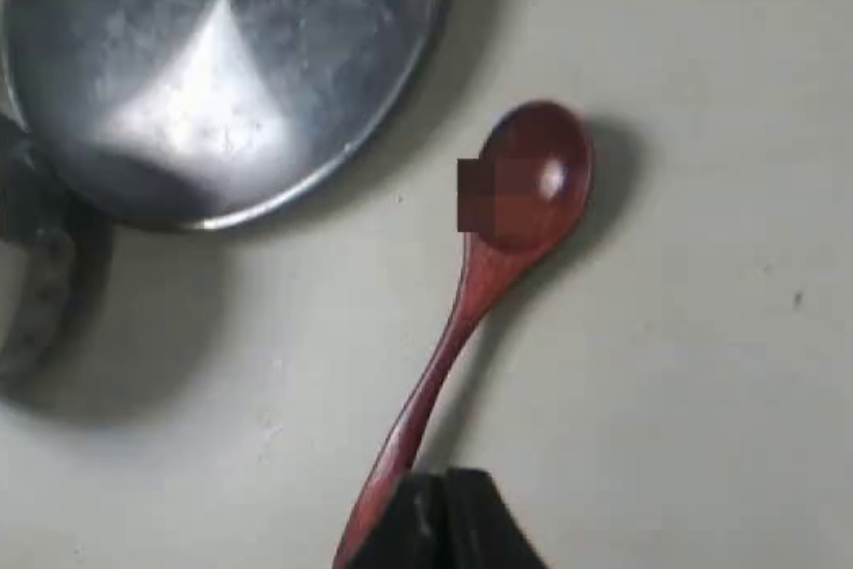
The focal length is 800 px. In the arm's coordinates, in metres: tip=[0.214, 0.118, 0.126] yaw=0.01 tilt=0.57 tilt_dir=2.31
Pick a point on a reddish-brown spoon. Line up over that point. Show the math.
Reddish-brown spoon: at (523, 192)
Spot straight below the gripper: (613, 446)
Gap right in the image ≈ -0.025 m
Gap up in the image ≈ 0.076 m
Image right, in the arm's axes = (cos(yaw), sin(yaw)) = (cos(0.01), sin(0.01)) = (1.000, 0.010)
Image up, in the arm's axes = (-sin(yaw), cos(yaw)) = (-0.010, 1.000)
Move = gap right × image right + gap up × image up = -0.025 × (1.000, 0.010) + 0.076 × (-0.010, 1.000) = (-0.026, 0.076) m
Target = tip + move = (0.214, 0.118) + (-0.026, 0.076) = (0.188, 0.194) m
Distance to move = √((-0.026)² + 0.076²) = 0.080 m
Lined up to begin with (within 0.02 m)? 0.080 ≥ 0.02, so no
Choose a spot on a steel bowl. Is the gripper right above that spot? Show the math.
Steel bowl: at (193, 89)
Spot straight below the gripper: (613, 446)
Gap right in the image ≈ -0.163 m
Gap up in the image ≈ 0.128 m
Image right, in the arm's axes = (cos(yaw), sin(yaw)) = (cos(0.01), sin(0.01)) = (1.000, 0.010)
Image up, in the arm's axes = (-sin(yaw), cos(yaw)) = (-0.010, 1.000)
Move = gap right × image right + gap up × image up = -0.163 × (1.000, 0.010) + 0.128 × (-0.010, 1.000) = (-0.164, 0.126) m
Target = tip + move = (0.214, 0.118) + (-0.164, 0.126) = (0.050, 0.244) m
Distance to move = √((-0.164)² + 0.126²) = 0.207 m
Lined up (within 0.02 m)? 0.207 ≥ 0.02, so no
